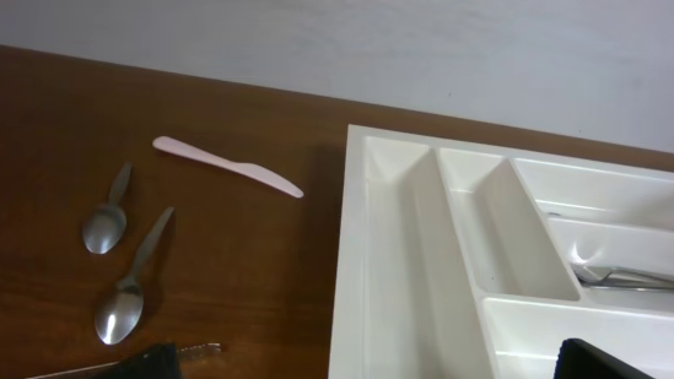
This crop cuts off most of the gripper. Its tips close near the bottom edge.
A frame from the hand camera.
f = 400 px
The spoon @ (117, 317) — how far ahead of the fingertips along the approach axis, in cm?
12.7
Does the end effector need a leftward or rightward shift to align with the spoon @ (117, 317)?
left
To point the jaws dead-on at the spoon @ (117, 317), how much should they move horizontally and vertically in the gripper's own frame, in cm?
left by 16.1 and down by 9.2
